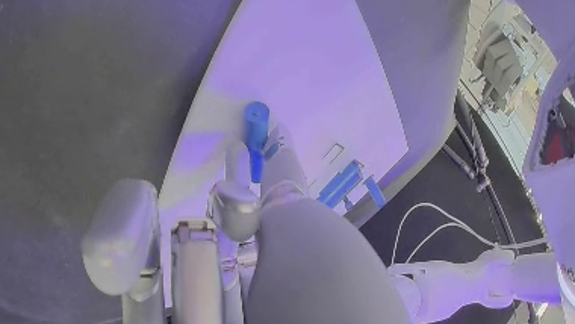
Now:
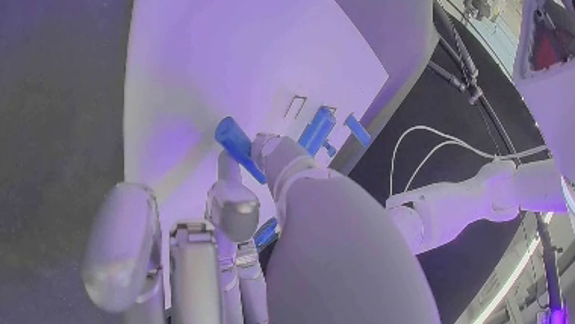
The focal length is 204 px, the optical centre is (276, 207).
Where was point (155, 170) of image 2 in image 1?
[204, 163]
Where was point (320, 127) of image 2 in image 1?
[348, 179]
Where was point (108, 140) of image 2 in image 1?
[174, 115]
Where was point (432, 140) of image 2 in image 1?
[437, 219]
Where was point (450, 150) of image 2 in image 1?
[453, 232]
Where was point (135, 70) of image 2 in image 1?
[224, 63]
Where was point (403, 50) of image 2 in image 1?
[426, 127]
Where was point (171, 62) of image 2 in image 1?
[254, 72]
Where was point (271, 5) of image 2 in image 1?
[339, 57]
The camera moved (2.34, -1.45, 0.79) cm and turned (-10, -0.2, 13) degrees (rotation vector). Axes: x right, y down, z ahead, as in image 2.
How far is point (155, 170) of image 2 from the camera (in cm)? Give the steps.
Match in image 1: (204, 163)
Lens distortion: too large to triangulate
Depth by eye ≈ 11.5 cm
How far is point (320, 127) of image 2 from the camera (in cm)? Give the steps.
Match in image 1: (348, 179)
Lens distortion: too large to triangulate
Depth by eye ≈ 18.4 cm
